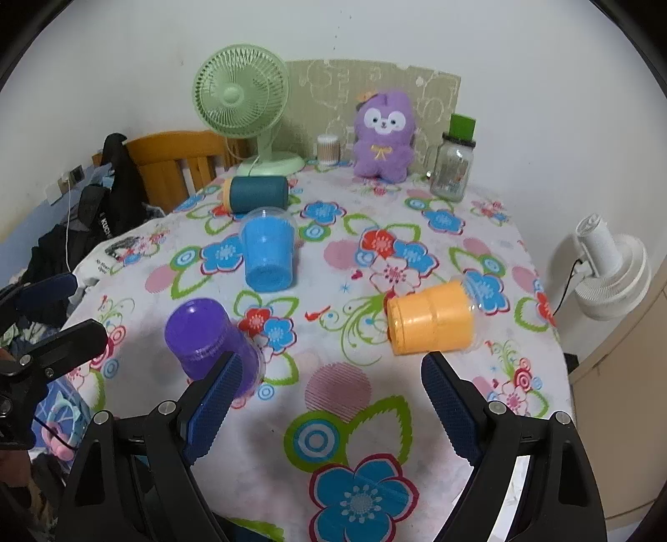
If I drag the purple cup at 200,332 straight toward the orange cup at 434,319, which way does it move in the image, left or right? right
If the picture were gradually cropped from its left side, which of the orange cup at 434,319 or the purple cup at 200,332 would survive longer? the orange cup
